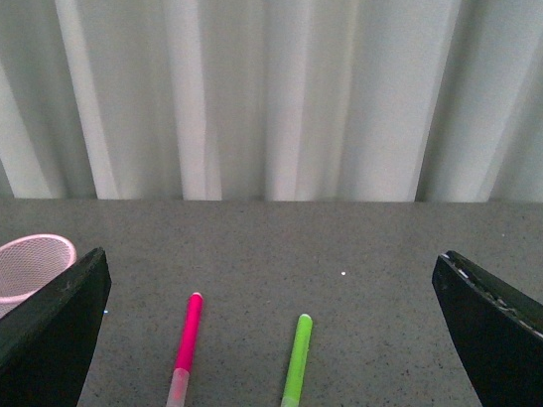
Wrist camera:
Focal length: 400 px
Suppose someone exchanges the positions of the cup and the pink pen at [194, 312]; where would the pink pen at [194, 312] sit relative to the cup in the photo, left or right?
=> left
Which way would a fan aimed from the cup at the green pen at [293, 389] push the air, left or right as seen by the camera?
=> right
If the next step is grabbing the green pen at [293, 389], which way, right or left in the camera image, should the gripper head?
=> right
If this photo were rotated 180 degrees, which would then sit nearer the top edge, the cup or the green pen at [293, 389]?
=> the green pen
If fog creeps into the image from the top edge, which of the green pen at [293, 389] or the cup is swallowed first?
=> the cup
